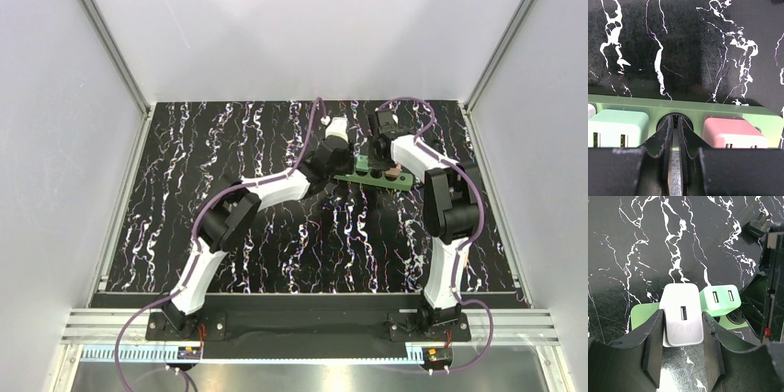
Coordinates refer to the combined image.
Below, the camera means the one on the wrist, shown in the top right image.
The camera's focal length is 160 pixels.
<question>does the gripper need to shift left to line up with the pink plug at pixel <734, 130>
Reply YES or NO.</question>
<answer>NO</answer>
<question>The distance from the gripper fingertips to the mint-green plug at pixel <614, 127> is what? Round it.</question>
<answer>6 centimetres</answer>
